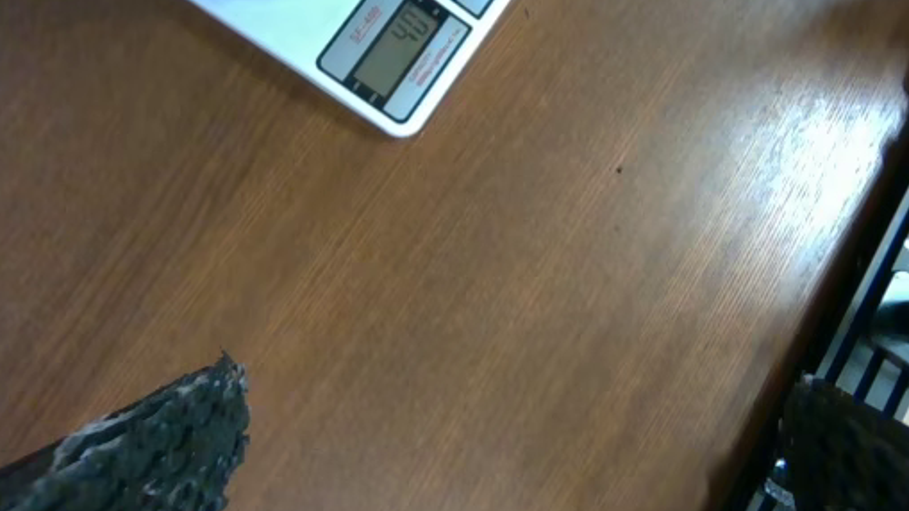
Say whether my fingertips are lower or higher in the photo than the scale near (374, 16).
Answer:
lower
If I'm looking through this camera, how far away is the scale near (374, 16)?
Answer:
about 12.2 in
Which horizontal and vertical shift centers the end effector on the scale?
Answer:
3.2 in left / 0.9 in up
